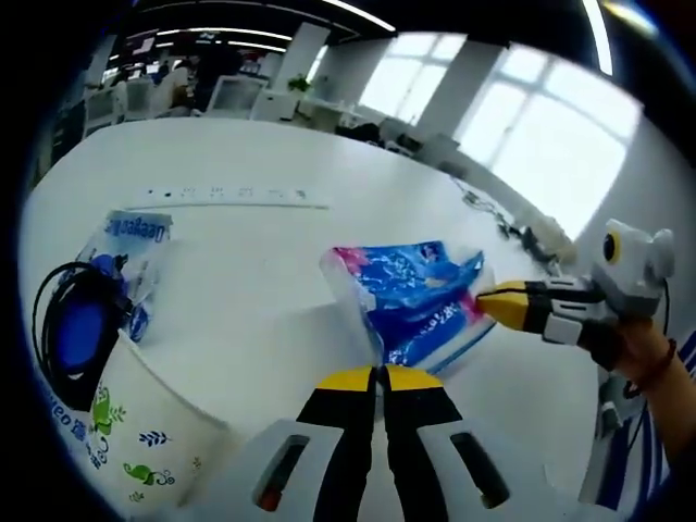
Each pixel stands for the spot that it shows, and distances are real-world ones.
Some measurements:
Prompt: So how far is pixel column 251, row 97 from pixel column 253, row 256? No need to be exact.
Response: From pixel column 251, row 97 to pixel column 253, row 256 it is 196 cm.

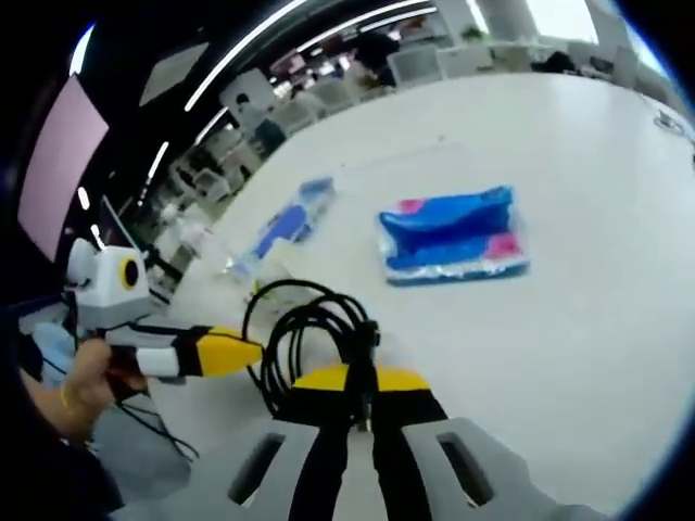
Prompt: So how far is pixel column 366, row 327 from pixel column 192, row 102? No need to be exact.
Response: From pixel column 366, row 327 to pixel column 192, row 102 it is 594 cm.

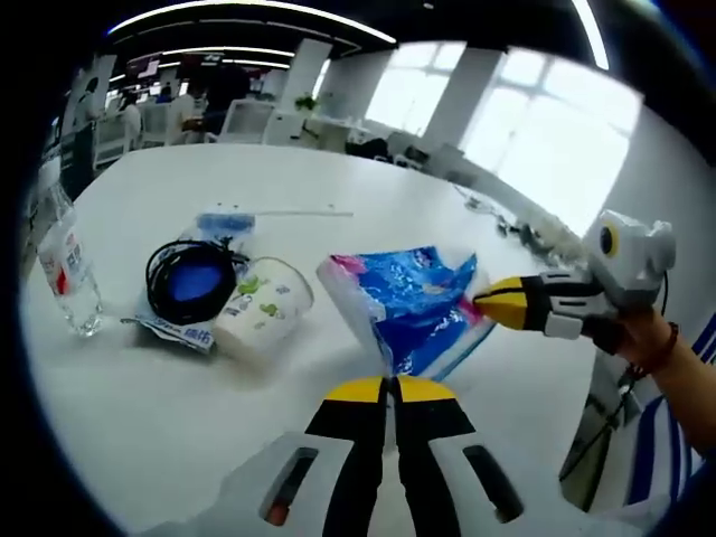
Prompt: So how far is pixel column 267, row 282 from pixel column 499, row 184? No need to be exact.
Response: From pixel column 267, row 282 to pixel column 499, row 184 it is 256 cm.

